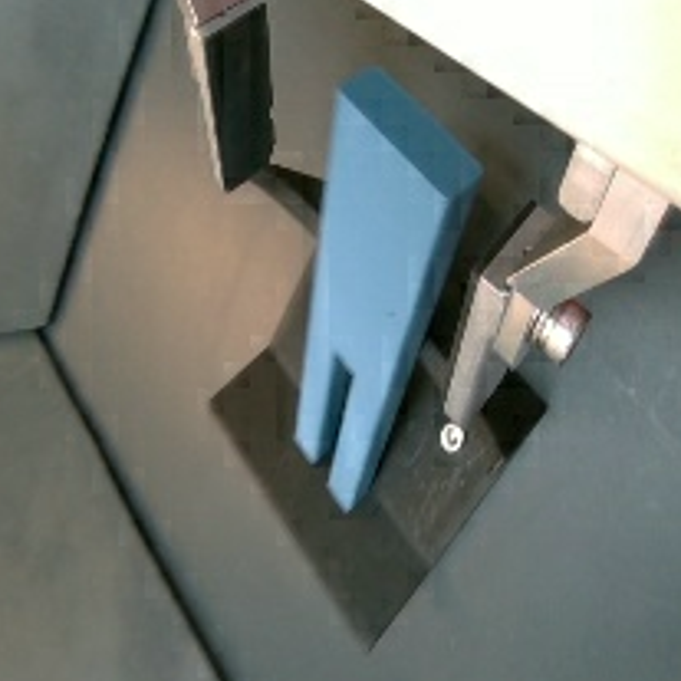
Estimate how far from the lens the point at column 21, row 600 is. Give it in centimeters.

Looks like 32.3 centimeters.

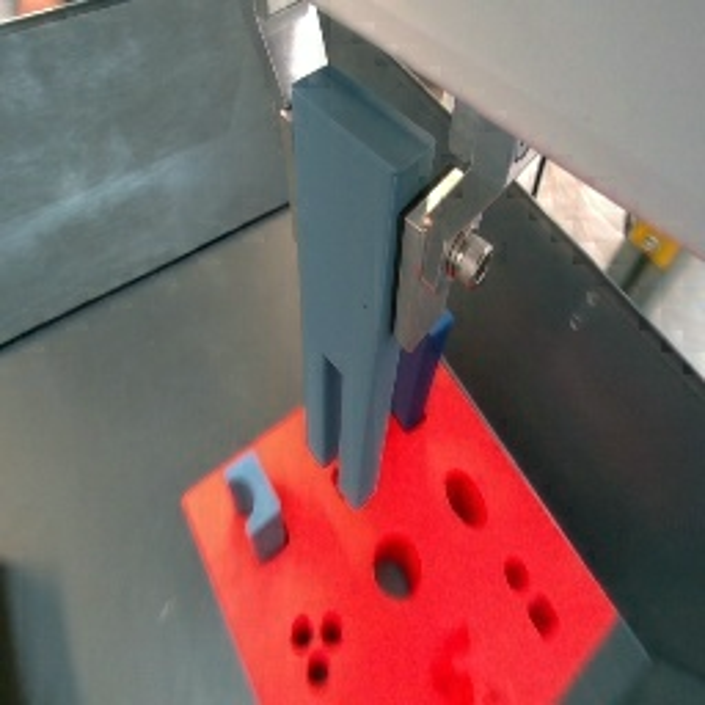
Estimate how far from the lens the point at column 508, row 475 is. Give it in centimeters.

Looks like 34.4 centimeters.

